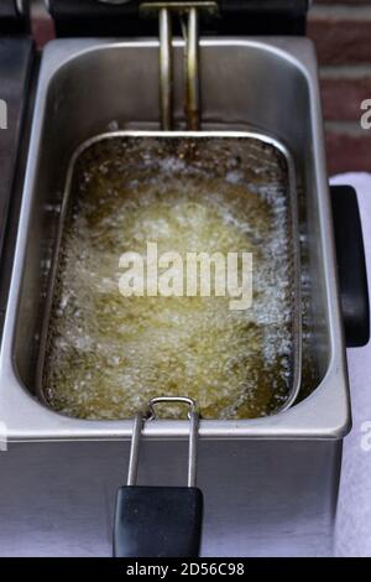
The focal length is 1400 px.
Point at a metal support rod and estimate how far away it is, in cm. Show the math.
Position in the image: (166, 69)
Opposite edges: (165, 8), (166, 130)
Apparent span = √((166 - 165)² + (130 - 8)²) = 122 px
Real span ≈ 8.0 cm
Distance = focal length × real span / apparent span = 1400 × 8.0 / 122 = 91.8 cm
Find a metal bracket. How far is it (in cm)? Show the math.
Position in the image: (152, 416)
Opposite edges: (127, 484), (192, 399)
Apparent span = √((192 - 127)² + (484 - 399)²) = 107 px
Real span ≈ 5.6 cm
Distance = focal length × real span / apparent span = 1400 × 5.6 / 107 = 73.3 cm
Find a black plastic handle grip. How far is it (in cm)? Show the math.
Position in the image: (157, 521)
Opposite edges: (114, 526), (202, 516)
Apparent span = √((202 - 114)² + (526 - 516)²) = 89 px
Real span ≈ 4.3 cm
Distance = focal length × real span / apparent span = 1400 × 4.3 / 89 = 67.6 cm
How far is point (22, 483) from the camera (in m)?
0.755
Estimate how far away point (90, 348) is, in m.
0.834
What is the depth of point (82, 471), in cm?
74.6
